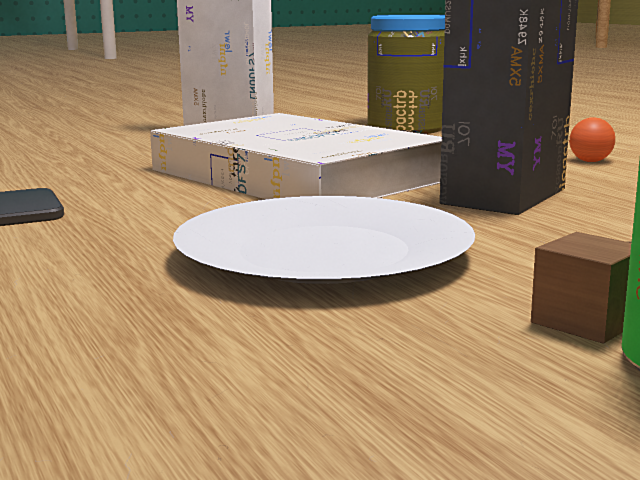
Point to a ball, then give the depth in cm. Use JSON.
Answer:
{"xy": [592, 139], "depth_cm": 75.4}

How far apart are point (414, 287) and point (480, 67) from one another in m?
0.20

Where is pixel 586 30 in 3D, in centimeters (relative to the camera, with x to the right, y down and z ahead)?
(94.8, -74.5, 306.0)

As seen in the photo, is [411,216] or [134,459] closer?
[134,459]

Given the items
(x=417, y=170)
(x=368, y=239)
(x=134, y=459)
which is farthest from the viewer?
(x=417, y=170)

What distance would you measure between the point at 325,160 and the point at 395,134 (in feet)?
0.41

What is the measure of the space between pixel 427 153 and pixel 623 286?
1.031 feet

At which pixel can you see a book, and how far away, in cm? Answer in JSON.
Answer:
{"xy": [298, 157], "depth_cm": 62.5}

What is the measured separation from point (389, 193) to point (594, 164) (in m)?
0.22

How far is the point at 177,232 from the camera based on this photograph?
1.672 feet

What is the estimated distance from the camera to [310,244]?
52.2cm

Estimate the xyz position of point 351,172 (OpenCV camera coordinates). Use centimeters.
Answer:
(2.3, -4.9, 62.7)

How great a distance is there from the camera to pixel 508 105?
1.913 feet

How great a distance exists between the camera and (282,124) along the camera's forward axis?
2.552ft

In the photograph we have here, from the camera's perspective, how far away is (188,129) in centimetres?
75.5

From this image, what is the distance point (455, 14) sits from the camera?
1.933 feet

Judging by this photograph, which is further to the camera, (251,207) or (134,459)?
(251,207)

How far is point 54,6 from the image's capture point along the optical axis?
10.295 ft

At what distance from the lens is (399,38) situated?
2.947 feet
